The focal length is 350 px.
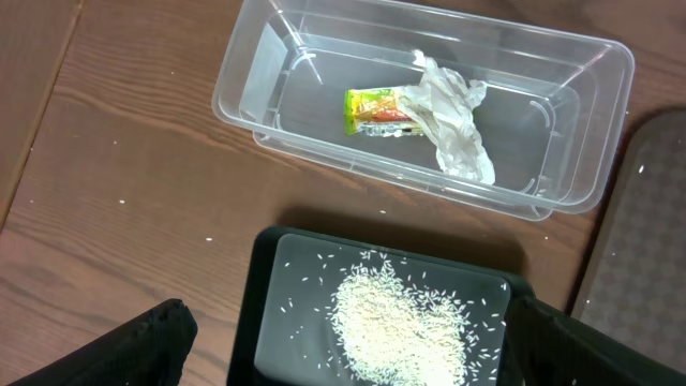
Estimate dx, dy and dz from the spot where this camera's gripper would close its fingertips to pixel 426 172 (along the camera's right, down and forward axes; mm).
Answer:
(82, -55, 254)

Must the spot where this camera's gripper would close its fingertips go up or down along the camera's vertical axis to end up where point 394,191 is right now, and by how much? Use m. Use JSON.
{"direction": "up", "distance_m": 0.036}

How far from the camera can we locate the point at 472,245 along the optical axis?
356mm

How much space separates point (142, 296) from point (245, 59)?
1.015 feet

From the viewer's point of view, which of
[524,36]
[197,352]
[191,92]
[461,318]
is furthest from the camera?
[191,92]

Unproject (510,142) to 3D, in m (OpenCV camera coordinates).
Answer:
(0.169, -0.053, 0.356)

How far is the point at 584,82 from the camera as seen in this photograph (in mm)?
294

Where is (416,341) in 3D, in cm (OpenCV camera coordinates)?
(7.2, 15.1, 35.3)

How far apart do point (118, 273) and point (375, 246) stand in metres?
0.323

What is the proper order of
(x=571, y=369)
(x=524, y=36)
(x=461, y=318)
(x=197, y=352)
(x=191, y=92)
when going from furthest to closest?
(x=191, y=92) → (x=197, y=352) → (x=461, y=318) → (x=524, y=36) → (x=571, y=369)

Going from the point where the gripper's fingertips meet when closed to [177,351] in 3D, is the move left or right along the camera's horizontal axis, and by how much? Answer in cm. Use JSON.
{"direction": "left", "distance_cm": 4.3}

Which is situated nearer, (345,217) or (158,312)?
(158,312)

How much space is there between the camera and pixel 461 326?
1.141ft

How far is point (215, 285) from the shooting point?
1.324ft

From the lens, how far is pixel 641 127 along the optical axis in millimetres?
334

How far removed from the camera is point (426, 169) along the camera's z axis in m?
0.347

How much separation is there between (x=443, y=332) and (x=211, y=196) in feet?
0.983

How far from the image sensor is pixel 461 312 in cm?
34.9

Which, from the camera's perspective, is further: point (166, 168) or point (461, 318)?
point (166, 168)

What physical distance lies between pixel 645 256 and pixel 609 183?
0.245 ft

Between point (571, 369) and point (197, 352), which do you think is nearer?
point (571, 369)

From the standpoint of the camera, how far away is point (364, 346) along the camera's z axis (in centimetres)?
36.3

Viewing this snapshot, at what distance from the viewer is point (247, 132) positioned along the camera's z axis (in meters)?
0.414

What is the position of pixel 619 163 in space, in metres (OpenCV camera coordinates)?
(0.268, -0.029, 0.338)

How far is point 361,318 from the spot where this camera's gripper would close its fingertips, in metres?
0.288

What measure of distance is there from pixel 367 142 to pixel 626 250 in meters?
0.274

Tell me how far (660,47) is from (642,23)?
0.031 meters
